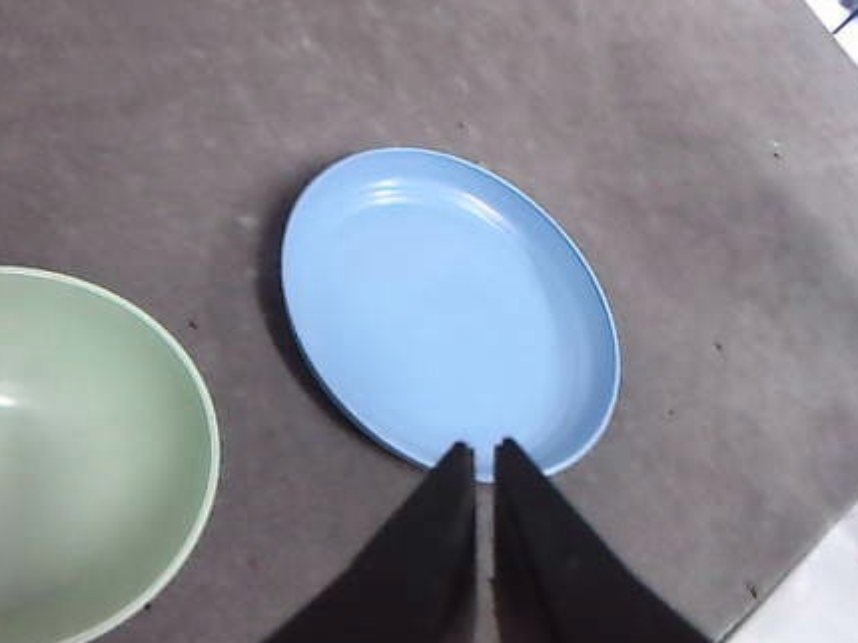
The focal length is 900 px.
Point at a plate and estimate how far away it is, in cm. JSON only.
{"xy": [449, 304], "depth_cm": 49.6}
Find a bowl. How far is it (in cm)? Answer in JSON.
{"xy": [6, 456], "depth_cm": 34.8}
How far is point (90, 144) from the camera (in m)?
0.444
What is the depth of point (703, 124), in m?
0.775
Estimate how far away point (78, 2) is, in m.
0.492
